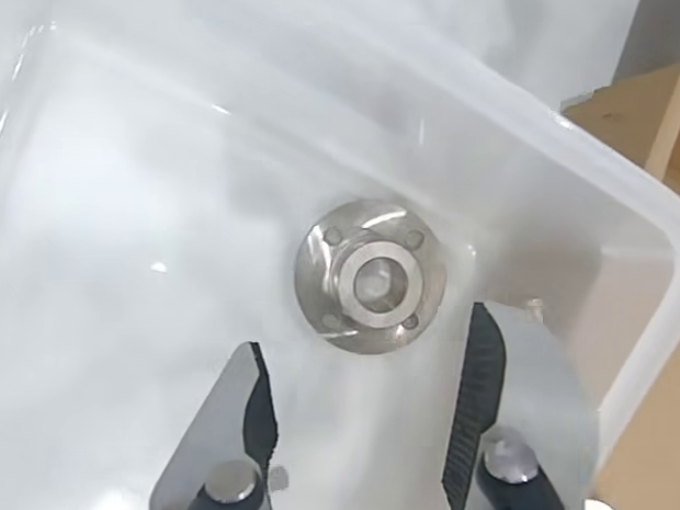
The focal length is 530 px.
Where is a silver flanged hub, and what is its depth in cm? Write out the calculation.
Position in the image: (371, 269)
Endpoints: (370, 200), (370, 353)
Apparent span = 353 - 200 = 153 px
Physical span: about 6.1 cm
Depth = focal length * physical span / apparent span = 530 * 6.1 / 153 = 21.1 cm
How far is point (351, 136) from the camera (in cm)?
19.3
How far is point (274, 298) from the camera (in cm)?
20.2
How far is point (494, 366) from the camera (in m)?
0.100
